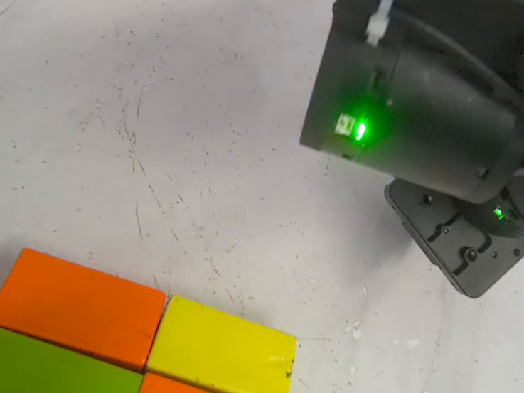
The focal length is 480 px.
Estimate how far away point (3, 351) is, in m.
0.173
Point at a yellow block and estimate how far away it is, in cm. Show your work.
Position in the image: (215, 351)
Edge pixels: (157, 332), (290, 375)
Apparent size = sqrt((290 - 157)^2 + (375 - 332)^2) = 140 px
Actual size: about 5.9 cm
Depth = focal length * actual size / apparent size = 480 * 5.9 / 140 = 20.2 cm
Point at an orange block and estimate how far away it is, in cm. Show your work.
Position in the image: (59, 301)
Edge pixels: (4, 285), (155, 333)
Apparent size = sqrt((155 - 4)^2 + (333 - 285)^2) = 158 px
Actual size: about 5.9 cm
Depth = focal length * actual size / apparent size = 480 * 5.9 / 158 = 17.9 cm
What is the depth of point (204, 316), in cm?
20.8
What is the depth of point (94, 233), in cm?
23.7
